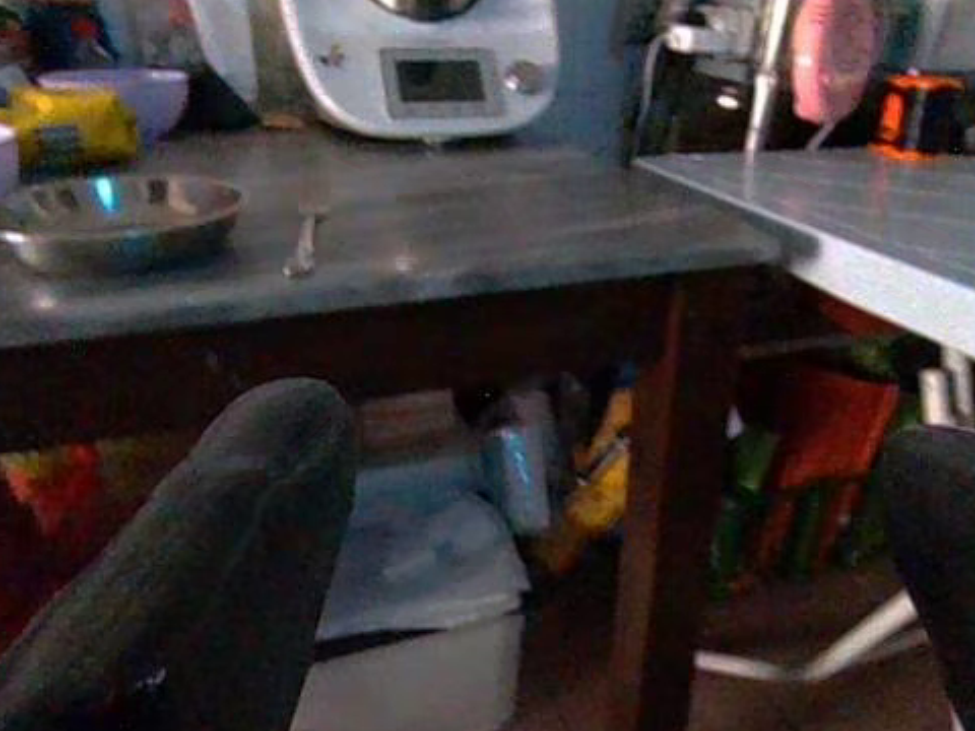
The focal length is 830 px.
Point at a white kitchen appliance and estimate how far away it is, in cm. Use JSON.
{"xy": [417, 3], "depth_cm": 85.3}
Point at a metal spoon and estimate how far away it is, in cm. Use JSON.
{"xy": [299, 264], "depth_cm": 52.3}
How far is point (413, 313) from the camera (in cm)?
50.9
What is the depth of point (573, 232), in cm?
60.6
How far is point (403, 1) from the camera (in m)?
0.851
